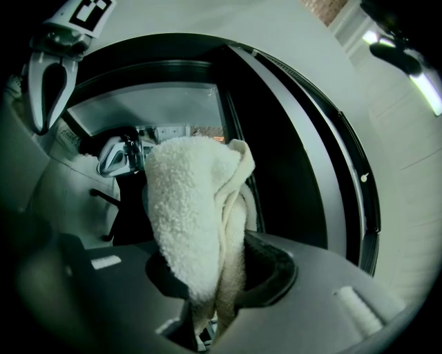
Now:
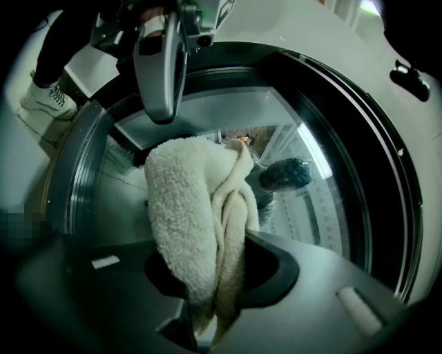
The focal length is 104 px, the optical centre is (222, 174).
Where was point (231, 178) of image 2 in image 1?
moved
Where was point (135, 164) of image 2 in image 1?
[80, 151]
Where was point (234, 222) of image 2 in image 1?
moved
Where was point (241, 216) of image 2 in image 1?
moved
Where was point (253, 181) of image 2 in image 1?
hidden
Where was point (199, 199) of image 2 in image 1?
moved
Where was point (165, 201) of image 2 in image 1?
moved
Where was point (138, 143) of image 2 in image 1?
[88, 129]
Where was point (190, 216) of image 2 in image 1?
moved
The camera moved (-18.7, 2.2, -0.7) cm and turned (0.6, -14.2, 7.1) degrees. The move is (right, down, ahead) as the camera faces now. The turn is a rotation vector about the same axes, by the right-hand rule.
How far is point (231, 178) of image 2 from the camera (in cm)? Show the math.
In image 1: it moved, so can't triangulate
Depth ≈ 8.5 cm
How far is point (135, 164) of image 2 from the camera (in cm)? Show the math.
In image 1: (80, 151)
Lens distortion: too large to triangulate
Depth ≈ 43.7 cm
